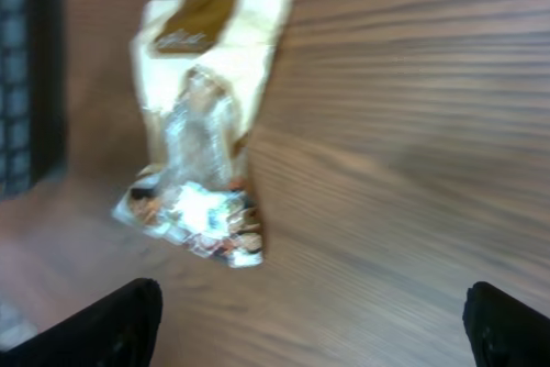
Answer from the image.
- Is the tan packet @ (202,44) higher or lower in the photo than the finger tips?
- Higher.
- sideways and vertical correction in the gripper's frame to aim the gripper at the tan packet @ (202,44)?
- Left: 86 mm and up: 44 mm.
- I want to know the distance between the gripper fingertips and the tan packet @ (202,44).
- Roughly 230 mm.
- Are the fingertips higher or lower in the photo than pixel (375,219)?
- Lower.
